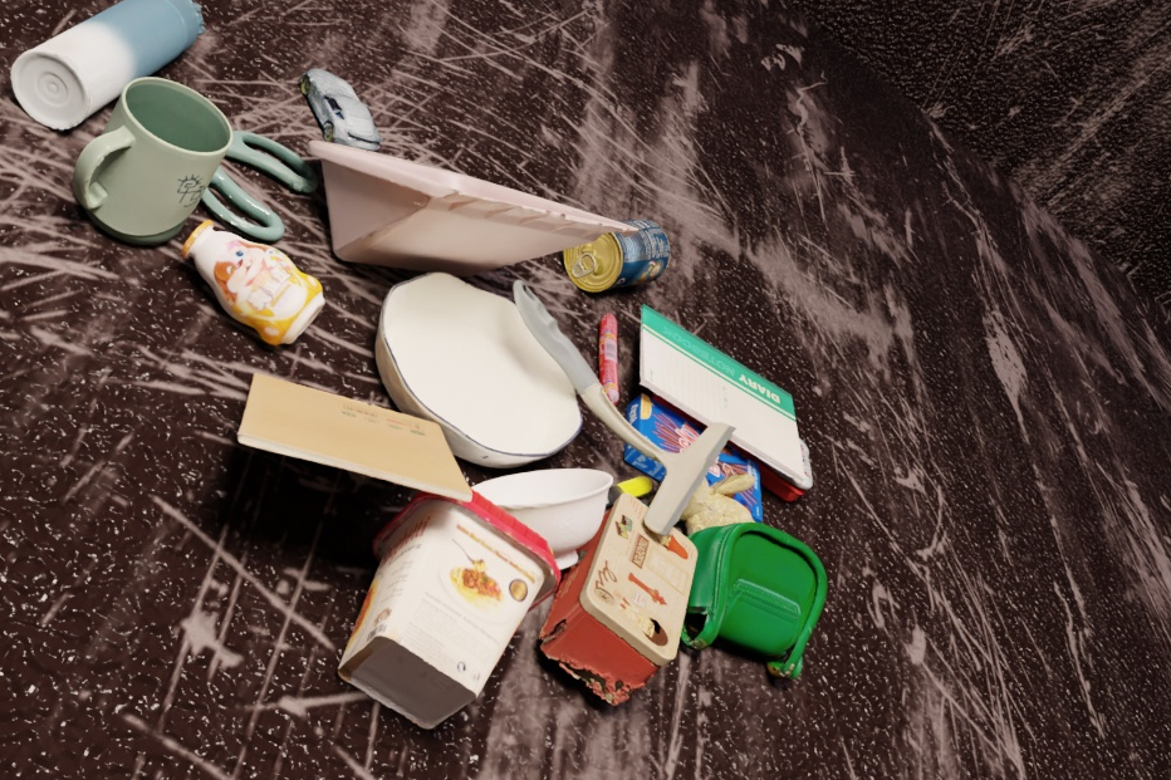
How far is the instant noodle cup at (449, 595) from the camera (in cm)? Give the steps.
Endpoints: (502, 510), (370, 697)
True size ≈ 15.4 cm
Size in pixels = √((502 − 370)² + (697 − 510)²) = 229 px
Focal length ≈ 1150 px
Distance from the camera = focal length × true size / size in pixels = 1150 × 15.4 / 229 = 77.3 cm
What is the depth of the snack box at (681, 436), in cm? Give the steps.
Endpoints: (625, 413), (762, 494)
True size ≈ 15.9 cm
Size in pixels = √((762 − 625)² + (494 − 413)²) = 159 px
Distance from the camera = focal length × true size / size in pixels = 1150 × 15.9 / 159 = 115.0 cm
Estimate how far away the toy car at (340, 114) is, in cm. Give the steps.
Endpoints: (320, 68), (359, 148)
True size ≈ 9.0 cm
Size in pixels = √((359 − 320)² + (148 − 68)²) = 89 px
Distance from the camera = focal length × true size / size in pixels = 1150 × 9.0 / 89 = 116.3 cm
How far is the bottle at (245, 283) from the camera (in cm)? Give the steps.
Endpoints: (191, 232), (310, 325)
True size ≈ 11.7 cm
Size in pixels = √((310 − 191)² + (325 − 232)²) = 151 px
Distance from the camera = focal length × true size / size in pixels = 1150 × 11.7 / 151 = 89.1 cm
